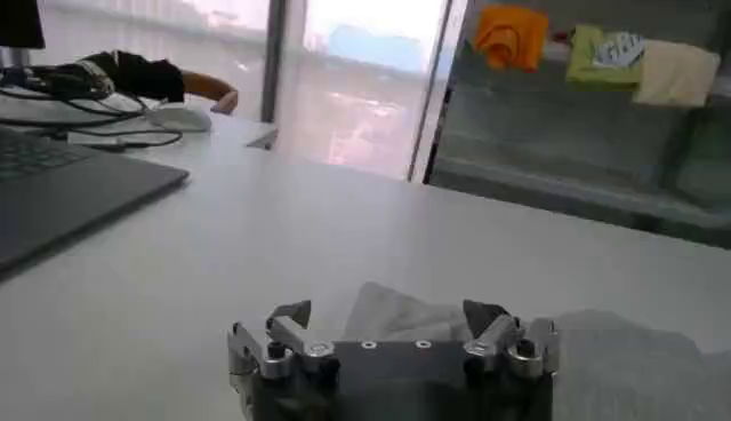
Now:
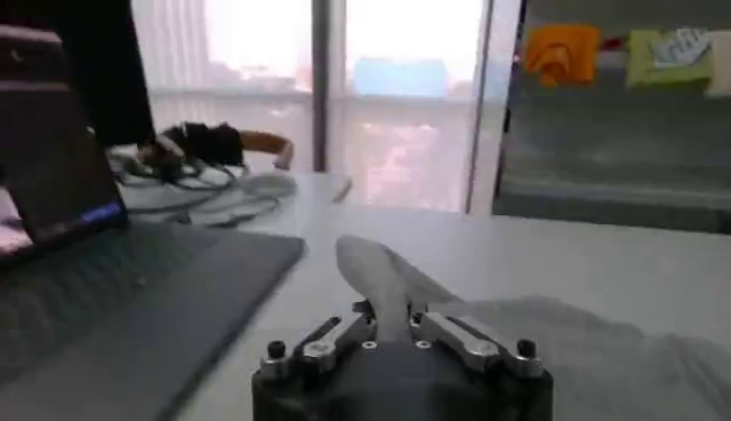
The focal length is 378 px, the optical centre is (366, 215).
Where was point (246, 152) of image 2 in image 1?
[188, 95]
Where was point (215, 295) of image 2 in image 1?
[52, 208]
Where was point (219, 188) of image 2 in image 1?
[125, 115]
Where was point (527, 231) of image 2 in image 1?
[430, 197]
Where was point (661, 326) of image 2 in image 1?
[514, 290]
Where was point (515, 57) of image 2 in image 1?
[465, 33]
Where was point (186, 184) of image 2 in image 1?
[83, 105]
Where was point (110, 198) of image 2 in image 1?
out of view
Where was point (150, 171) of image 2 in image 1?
[42, 85]
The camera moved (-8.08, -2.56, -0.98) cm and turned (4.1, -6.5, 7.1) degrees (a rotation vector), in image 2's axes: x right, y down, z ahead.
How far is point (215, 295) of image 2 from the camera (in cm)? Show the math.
In image 1: (52, 208)
Lens distortion: small
Without the rotation = (52, 208) rotated by (-4.1, 6.5, -7.1) degrees = (120, 268)
Shift in x = 120 - 215 = -95 px
Pixels from centre = 120 - 366 = -246 px
Depth = (focal length * move right - pixels from centre * move ahead) / shift = (378 * (-8.08) - (-246) * (-0.98)) / (-95) = (-3054.24 - 241.08) / (-95) = -3295.32 / (-95) = 34.7 cm
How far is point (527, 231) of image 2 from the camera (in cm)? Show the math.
In image 1: (430, 197)
Lens distortion: small
Without the rotation = (430, 197) rotated by (-4.1, 6.5, -7.1) degrees = (474, 213)
Shift in x = 474 - 527 = -53 px
Pixels from centre = 474 - 366 = 108 px
Depth = (focal length * move right - pixels from centre * move ahead) / shift = (378 * (-8.08) - 108 * (-0.98)) / (-53) = (-3054.24 - (-105.84)) / (-53) = -2948.4 / (-53) = 55.6 cm
